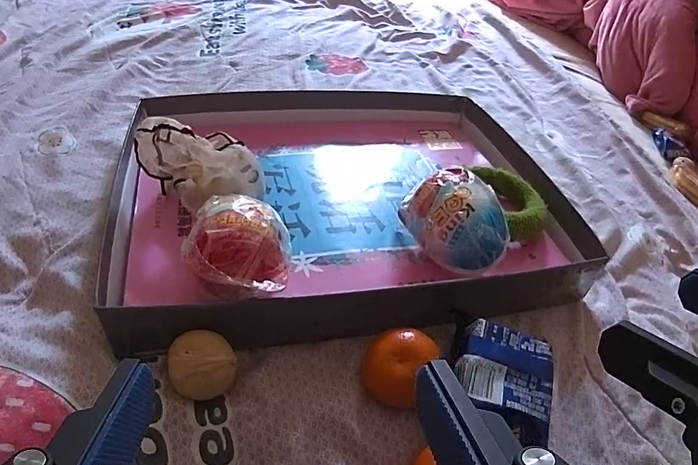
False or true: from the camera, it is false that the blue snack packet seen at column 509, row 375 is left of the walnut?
True
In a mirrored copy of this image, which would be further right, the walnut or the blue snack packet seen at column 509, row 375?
The walnut
